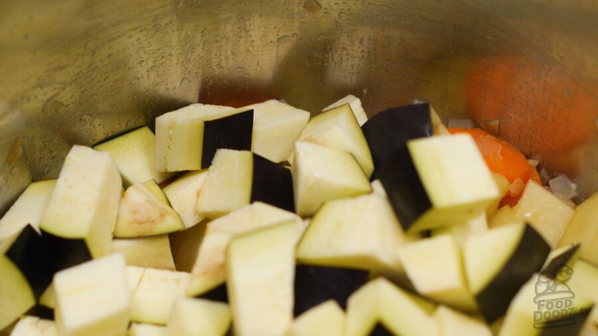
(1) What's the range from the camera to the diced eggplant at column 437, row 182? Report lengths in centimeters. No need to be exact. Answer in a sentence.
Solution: From the viewpoint of this photo, the diced eggplant at column 437, row 182 is 19 cm away.
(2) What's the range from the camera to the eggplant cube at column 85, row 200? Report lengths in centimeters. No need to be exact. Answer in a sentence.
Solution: From the viewpoint of this photo, the eggplant cube at column 85, row 200 is 21 cm away.
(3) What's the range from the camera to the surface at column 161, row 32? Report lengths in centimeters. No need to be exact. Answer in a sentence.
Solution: From the viewpoint of this photo, the surface at column 161, row 32 is 24 cm away.
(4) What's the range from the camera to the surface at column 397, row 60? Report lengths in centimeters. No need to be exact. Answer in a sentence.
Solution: From the viewpoint of this photo, the surface at column 397, row 60 is 26 cm away.
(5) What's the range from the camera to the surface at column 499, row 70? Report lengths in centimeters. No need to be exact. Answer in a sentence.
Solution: From the viewpoint of this photo, the surface at column 499, row 70 is 25 cm away.
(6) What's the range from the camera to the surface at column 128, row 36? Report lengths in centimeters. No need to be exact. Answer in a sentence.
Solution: From the viewpoint of this photo, the surface at column 128, row 36 is 24 cm away.
